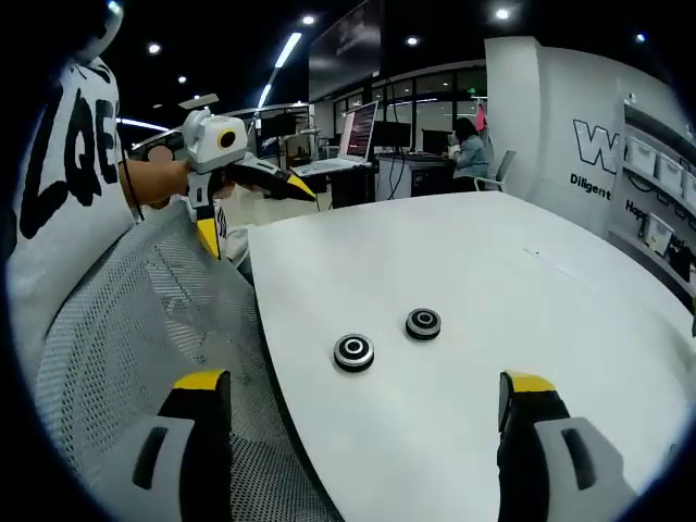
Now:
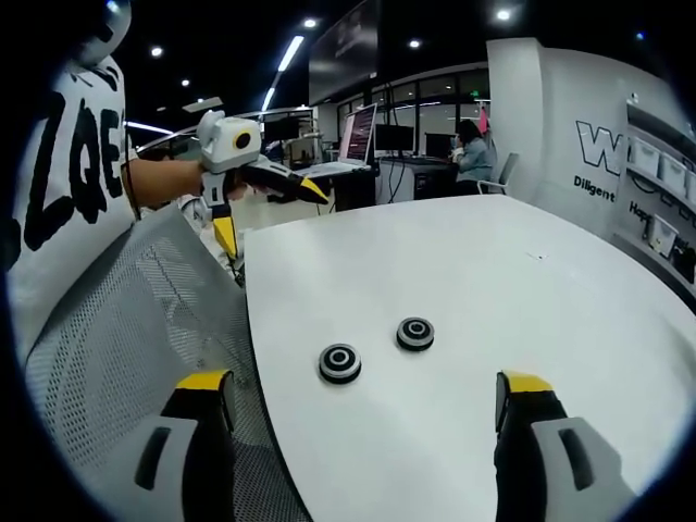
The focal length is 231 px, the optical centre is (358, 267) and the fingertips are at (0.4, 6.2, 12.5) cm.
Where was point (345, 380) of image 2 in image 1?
[360, 368]
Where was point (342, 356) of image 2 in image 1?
[356, 345]
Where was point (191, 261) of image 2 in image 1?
[197, 259]
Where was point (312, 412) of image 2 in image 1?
[329, 400]
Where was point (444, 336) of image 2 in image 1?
[449, 327]
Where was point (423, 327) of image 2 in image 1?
[431, 318]
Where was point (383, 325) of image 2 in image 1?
[390, 316]
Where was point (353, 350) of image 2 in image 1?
[367, 340]
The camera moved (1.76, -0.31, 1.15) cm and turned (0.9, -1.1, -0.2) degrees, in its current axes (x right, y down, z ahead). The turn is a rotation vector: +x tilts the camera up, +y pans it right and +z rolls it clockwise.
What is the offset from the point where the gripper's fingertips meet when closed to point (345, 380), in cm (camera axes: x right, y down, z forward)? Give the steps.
In image 1: (360, 368)
Lens distortion: too large to triangulate
Estimated depth ≈ 20.6 cm
Right of the camera ≈ -1.2 cm
Down from the camera ≈ 11.0 cm
Offset = (right, down, depth) - fingertips = (-1.2, 11.0, 20.6) - (0.4, 6.2, 12.5) = (-1.6, 4.8, 8.1) cm
Between the fingers? no
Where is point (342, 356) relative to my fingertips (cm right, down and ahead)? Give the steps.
In image 1: (356, 345)
Lens distortion: too large to triangulate
Estimated depth ≈ 22.0 cm
Right of the camera ≈ -1.6 cm
Down from the camera ≈ 8.9 cm
Offset = (right, down, depth) - fingertips = (-1.6, 8.9, 22.0) - (0.4, 6.2, 12.5) = (-2.0, 2.7, 9.5) cm
Between the fingers? no
